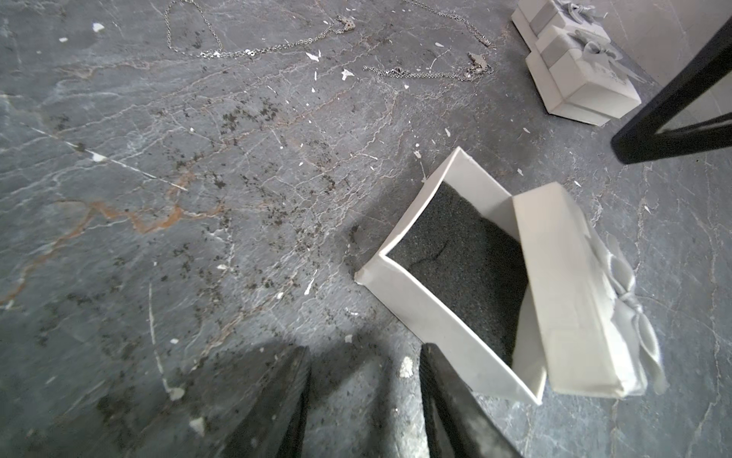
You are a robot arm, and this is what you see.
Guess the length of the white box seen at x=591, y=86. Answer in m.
I'd guess 0.102 m.
